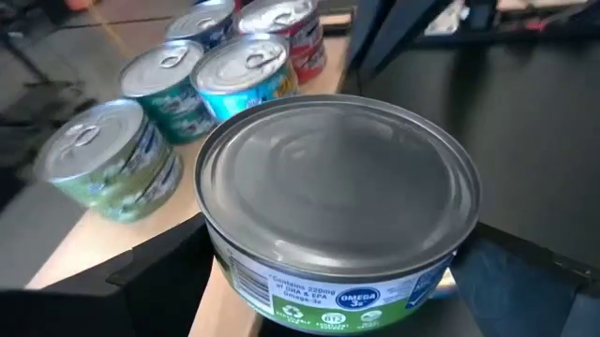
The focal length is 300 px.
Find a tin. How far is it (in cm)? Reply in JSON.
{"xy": [242, 75], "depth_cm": 23.4}
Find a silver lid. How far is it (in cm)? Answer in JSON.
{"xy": [338, 182], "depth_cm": 8.8}
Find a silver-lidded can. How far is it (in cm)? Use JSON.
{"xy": [103, 154], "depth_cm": 21.8}
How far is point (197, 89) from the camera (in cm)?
23.9
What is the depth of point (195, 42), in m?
0.300
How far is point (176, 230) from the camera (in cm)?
8.7
